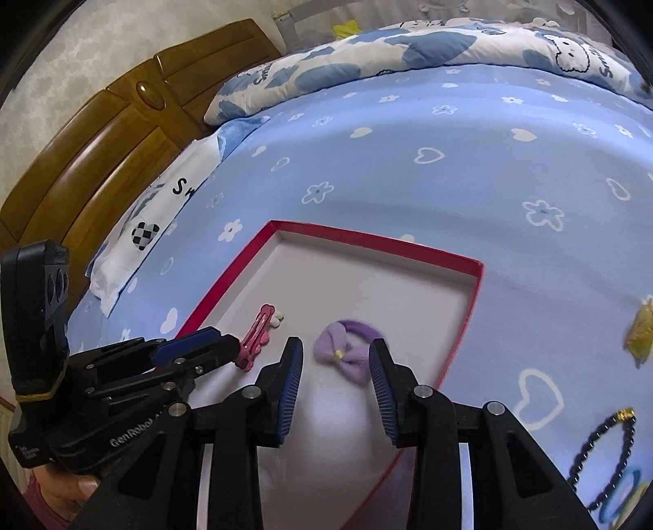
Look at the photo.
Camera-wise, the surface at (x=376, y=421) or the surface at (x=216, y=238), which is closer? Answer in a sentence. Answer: Of the surface at (x=216, y=238) and the surface at (x=376, y=421), the one nearer the lens is the surface at (x=376, y=421).
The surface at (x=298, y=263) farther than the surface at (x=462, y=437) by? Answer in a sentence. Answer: From the viewpoint, the surface at (x=298, y=263) is farther than the surface at (x=462, y=437) by approximately 17.8 cm.
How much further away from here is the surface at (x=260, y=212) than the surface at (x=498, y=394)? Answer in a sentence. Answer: Along the viewing axis, the surface at (x=260, y=212) lies beyond the surface at (x=498, y=394) by 21.5 cm.
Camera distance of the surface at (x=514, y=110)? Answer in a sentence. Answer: From the lens, the surface at (x=514, y=110) is about 24.5 cm away.
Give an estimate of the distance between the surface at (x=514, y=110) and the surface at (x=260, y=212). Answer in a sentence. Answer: The distance separating the surface at (x=514, y=110) and the surface at (x=260, y=212) is roughly 43.1 cm.
